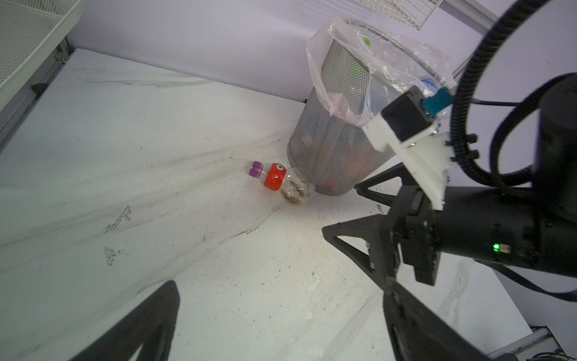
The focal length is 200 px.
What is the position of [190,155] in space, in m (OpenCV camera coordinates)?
(-0.198, -0.043, 0.435)

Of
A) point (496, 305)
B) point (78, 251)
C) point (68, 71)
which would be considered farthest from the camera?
point (496, 305)

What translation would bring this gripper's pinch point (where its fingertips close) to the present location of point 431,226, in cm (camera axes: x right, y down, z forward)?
(12.3, -1.3, 7.2)

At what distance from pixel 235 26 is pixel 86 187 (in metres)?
0.477

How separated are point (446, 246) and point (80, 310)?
0.417 m

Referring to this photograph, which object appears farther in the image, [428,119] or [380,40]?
[380,40]

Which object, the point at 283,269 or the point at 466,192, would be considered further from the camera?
the point at 283,269

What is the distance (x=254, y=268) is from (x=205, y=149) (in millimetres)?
263

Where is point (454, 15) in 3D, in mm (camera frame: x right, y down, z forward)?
(507, -446, 598)

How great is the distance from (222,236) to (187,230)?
0.195 feet

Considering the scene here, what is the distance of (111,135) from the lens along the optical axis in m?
0.396

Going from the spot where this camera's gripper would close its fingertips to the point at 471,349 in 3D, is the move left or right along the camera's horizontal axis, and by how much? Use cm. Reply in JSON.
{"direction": "right", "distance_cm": 5.6}

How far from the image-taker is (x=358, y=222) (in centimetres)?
18.9

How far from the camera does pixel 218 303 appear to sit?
1.022ft

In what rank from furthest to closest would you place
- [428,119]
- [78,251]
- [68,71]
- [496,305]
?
[496,305], [68,71], [78,251], [428,119]

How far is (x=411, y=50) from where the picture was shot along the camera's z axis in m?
0.446

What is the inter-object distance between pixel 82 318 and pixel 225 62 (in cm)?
60.0

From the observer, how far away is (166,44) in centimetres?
54.1

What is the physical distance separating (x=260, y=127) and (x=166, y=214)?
315 millimetres

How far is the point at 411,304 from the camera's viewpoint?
0.078 m

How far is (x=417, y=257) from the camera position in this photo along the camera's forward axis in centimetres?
16.5

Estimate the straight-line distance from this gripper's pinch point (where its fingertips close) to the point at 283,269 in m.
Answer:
0.301

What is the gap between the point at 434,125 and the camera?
0.154 meters

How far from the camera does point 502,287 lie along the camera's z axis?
1.861ft

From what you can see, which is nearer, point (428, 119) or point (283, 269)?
point (428, 119)

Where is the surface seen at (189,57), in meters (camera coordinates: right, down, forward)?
(-0.266, -0.316, 0.574)

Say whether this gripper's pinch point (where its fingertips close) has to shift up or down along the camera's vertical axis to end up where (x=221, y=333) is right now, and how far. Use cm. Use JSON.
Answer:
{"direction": "down", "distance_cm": 16.0}
